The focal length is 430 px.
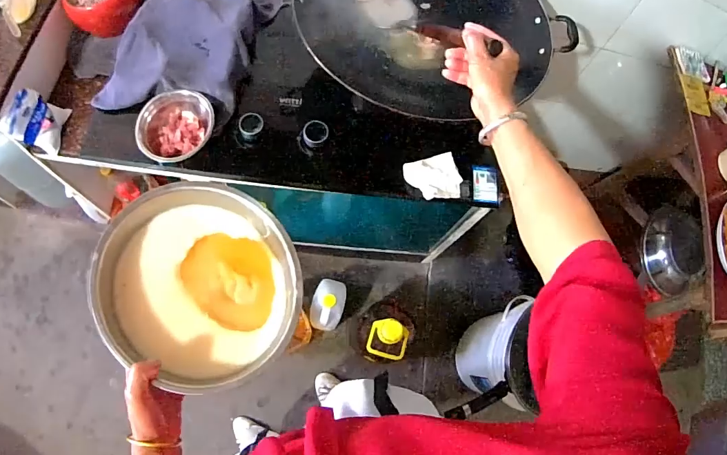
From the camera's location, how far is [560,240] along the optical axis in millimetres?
380

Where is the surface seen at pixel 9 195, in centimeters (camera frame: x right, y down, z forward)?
(-119.9, -5.2, 109.3)

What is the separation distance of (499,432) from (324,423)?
14.8cm

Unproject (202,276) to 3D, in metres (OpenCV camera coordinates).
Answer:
(-0.186, 0.061, 0.476)

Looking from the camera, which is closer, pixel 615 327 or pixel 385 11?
pixel 615 327

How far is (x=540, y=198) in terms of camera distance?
396 millimetres

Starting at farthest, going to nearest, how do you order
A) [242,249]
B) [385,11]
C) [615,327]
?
1. [385,11]
2. [242,249]
3. [615,327]

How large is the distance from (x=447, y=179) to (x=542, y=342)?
0.399 metres

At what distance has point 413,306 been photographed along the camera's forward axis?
1322mm

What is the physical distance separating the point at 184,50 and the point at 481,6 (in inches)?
21.26

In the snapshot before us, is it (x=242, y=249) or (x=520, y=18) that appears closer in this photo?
(x=242, y=249)

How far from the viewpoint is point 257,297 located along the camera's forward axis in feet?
1.593

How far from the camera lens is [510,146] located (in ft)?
1.388

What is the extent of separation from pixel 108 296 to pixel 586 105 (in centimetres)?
120.1

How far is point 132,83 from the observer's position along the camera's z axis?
2.102 feet

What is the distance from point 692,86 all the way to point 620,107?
50.7 centimetres

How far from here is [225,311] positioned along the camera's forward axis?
45.3 cm

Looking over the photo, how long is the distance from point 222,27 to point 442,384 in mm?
1108

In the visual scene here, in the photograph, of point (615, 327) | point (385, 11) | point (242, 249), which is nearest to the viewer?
point (615, 327)

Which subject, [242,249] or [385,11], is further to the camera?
[385,11]

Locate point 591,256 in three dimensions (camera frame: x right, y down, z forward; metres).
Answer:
(0.192, 0.031, 0.327)

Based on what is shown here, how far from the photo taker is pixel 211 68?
25.64 inches

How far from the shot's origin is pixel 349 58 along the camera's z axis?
665 mm
